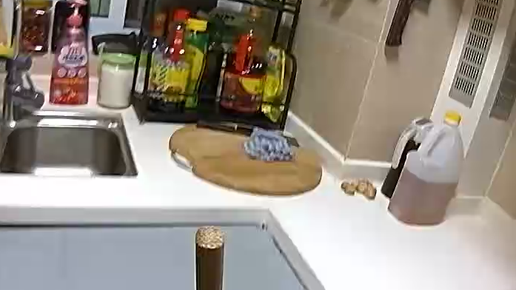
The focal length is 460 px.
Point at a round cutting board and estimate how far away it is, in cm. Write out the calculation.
Location: (215, 154)
Edges: (169, 147), (321, 179)
Size in pixels = sqrt((321 - 169)**2 + (179 - 147)**2) = 155 px
True size ~ 34.2 cm
Depth = focal length * true size / size in pixels = 460 * 34.2 / 155 = 101.5 cm
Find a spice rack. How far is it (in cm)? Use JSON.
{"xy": [198, 104], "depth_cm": 120.6}
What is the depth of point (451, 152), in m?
0.845
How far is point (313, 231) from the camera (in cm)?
81.5
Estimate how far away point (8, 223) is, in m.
0.730
